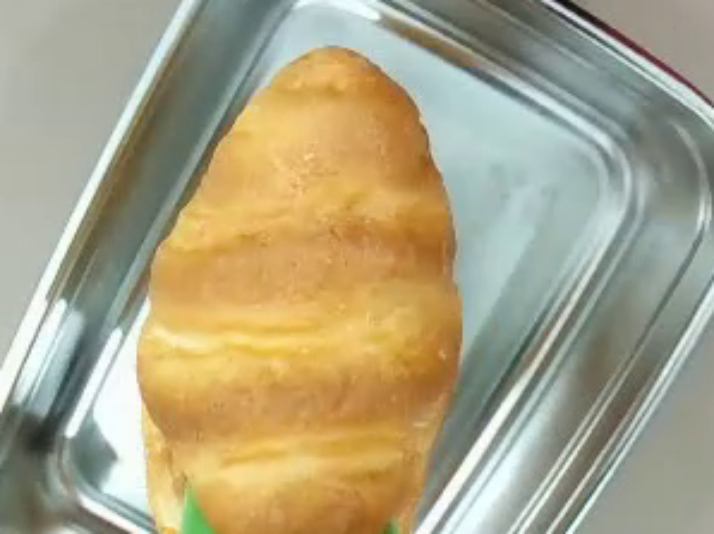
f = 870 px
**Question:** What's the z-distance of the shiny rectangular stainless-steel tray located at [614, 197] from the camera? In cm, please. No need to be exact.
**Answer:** 22 cm

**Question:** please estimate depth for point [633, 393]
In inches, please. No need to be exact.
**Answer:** 7 in

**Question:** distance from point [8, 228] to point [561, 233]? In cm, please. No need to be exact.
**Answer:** 15 cm

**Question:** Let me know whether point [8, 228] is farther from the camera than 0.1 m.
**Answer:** yes

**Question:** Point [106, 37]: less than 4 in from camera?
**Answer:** no

